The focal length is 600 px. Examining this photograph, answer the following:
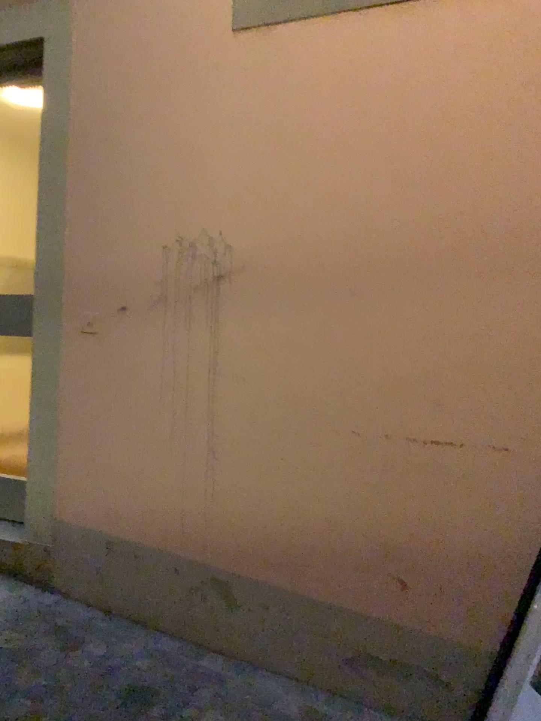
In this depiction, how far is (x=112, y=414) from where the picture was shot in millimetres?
2496

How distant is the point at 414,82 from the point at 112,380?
1603 millimetres

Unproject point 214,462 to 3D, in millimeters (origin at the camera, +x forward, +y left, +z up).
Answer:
(2305, 212, -419)

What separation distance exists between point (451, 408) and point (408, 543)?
48cm

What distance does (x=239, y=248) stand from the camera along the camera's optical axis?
227 cm

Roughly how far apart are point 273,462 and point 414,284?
81cm

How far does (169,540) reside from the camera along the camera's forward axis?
7.86 feet

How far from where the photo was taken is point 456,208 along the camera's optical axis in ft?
6.44

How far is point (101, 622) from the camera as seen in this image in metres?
2.36

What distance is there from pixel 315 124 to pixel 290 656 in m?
1.93

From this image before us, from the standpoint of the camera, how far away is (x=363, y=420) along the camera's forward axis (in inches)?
81.7

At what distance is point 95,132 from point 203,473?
58.7 inches

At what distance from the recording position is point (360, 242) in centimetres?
208

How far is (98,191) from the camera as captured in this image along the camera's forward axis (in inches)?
99.8

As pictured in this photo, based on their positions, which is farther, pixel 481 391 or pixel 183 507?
pixel 183 507

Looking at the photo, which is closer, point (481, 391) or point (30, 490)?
point (481, 391)

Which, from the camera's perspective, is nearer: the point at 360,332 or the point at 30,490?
the point at 360,332

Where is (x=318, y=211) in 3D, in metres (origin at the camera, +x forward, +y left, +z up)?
(2.14, -0.17, 0.50)

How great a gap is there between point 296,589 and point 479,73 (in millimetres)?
1866

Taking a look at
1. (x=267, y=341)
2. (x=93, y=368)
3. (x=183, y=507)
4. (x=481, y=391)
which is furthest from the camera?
(x=93, y=368)

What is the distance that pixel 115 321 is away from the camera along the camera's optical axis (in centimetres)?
250

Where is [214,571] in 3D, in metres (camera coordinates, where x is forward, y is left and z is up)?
(2.31, 0.21, -0.84)

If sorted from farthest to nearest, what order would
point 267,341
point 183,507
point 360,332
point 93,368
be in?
point 93,368
point 183,507
point 267,341
point 360,332
